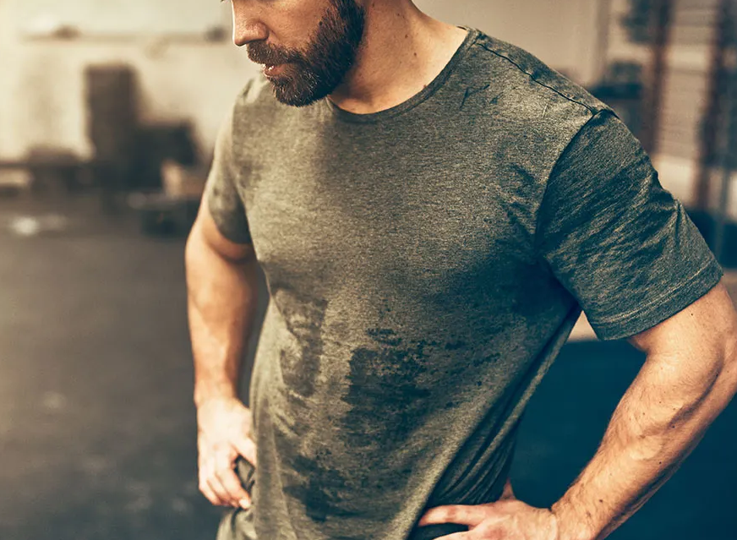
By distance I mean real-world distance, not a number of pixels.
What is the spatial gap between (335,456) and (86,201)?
658 cm

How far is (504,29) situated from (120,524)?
145 inches

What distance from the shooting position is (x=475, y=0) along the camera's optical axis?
8.07 ft

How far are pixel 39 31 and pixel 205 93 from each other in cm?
134

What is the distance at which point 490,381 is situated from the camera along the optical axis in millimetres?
1013

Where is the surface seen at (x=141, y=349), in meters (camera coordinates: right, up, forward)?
(-0.97, -0.34, 4.14)

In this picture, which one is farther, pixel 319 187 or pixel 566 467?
pixel 566 467

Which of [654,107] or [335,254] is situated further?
[654,107]

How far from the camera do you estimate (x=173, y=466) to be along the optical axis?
3057mm

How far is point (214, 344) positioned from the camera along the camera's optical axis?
1.36 metres

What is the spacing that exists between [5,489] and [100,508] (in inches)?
12.4

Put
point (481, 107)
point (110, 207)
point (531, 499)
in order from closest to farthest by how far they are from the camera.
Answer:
1. point (481, 107)
2. point (531, 499)
3. point (110, 207)

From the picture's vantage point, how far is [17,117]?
300 inches

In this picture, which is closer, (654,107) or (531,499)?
(531,499)

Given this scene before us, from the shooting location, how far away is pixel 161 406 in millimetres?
3536

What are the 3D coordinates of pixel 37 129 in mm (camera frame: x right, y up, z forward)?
(-2615, 1109, 7692)

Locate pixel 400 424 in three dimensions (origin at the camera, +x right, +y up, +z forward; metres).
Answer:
(0.03, -0.16, 1.03)

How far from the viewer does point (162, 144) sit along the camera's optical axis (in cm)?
755

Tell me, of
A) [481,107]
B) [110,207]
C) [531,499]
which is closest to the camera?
[481,107]

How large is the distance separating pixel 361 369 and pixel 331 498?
161mm

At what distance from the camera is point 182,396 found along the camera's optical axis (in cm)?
362

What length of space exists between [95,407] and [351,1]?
280cm

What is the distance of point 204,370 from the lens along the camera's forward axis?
1.35 meters
